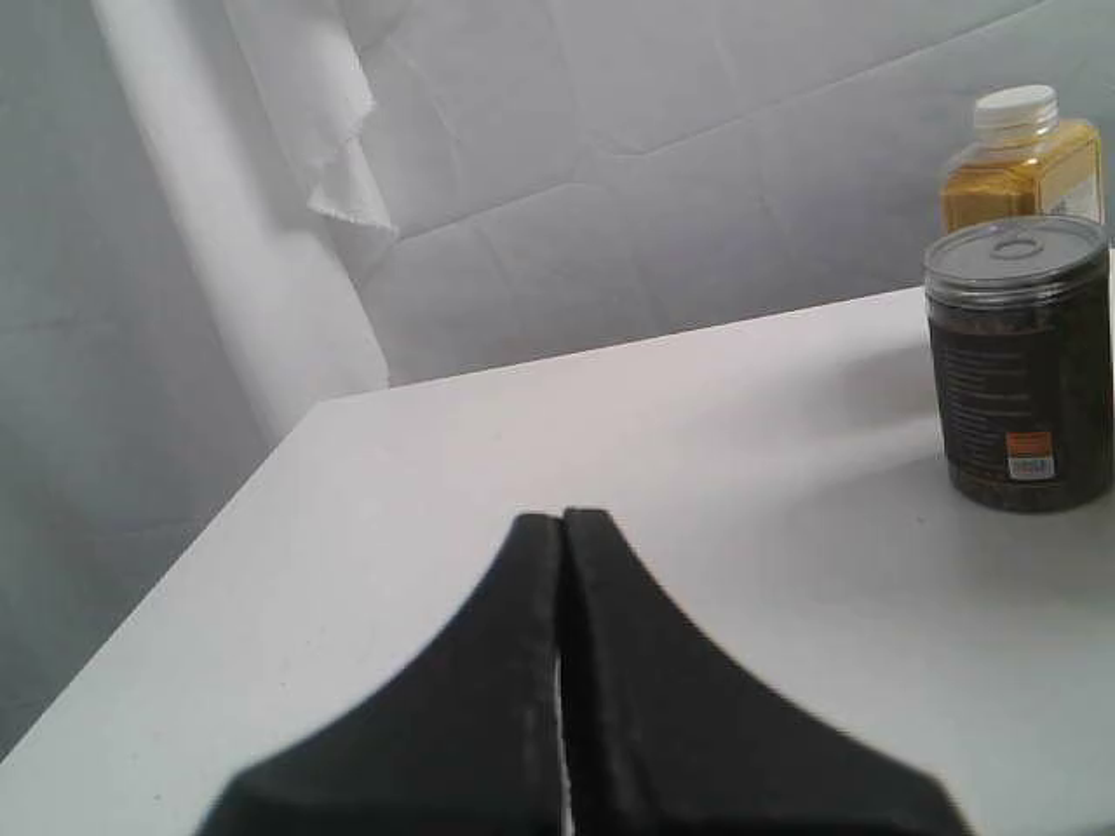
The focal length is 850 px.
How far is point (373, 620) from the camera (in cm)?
46.9
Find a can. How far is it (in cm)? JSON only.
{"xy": [1020, 368], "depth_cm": 36.2}
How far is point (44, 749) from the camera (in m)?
0.455
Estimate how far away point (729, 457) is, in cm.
50.1
